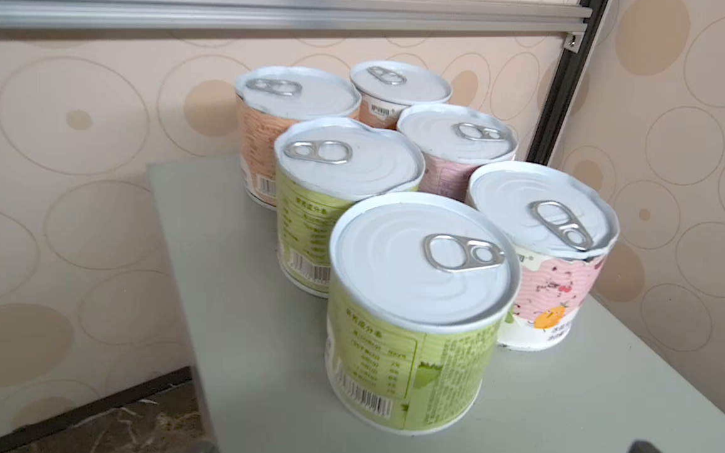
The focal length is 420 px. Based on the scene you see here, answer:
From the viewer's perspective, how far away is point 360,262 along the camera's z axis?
0.156 metres

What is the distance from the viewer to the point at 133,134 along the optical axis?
1.440 feet

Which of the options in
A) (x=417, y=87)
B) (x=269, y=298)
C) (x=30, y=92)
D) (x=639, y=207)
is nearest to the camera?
(x=269, y=298)

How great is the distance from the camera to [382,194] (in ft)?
0.625

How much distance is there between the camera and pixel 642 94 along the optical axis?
0.576 meters

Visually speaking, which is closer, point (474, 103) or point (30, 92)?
point (30, 92)

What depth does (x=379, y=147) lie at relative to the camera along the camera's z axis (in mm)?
226

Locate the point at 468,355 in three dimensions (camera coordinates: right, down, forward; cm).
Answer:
(3.8, 4.3, 14.4)

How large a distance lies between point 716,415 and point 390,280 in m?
0.174

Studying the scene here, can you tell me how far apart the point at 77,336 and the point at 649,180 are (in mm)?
784

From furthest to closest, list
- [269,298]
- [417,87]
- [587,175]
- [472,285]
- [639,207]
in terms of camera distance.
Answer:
[587,175], [639,207], [417,87], [269,298], [472,285]

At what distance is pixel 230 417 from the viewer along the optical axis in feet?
0.566

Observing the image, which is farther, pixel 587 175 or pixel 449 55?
pixel 587 175

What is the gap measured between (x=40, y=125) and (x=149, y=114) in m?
0.080

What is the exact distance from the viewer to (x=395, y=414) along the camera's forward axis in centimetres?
16.2

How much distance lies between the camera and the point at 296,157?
0.679 ft

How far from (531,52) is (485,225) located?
1.798 ft

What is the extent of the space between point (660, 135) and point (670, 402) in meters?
0.520

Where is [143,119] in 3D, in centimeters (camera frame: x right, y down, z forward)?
(-20.4, -9.6, 43.6)

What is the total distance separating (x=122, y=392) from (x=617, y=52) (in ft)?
2.711

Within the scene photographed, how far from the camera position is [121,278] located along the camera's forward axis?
51.6 centimetres

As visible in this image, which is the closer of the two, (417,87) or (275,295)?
(275,295)

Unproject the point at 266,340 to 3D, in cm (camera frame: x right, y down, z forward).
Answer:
(-4.2, 4.9, 20.1)
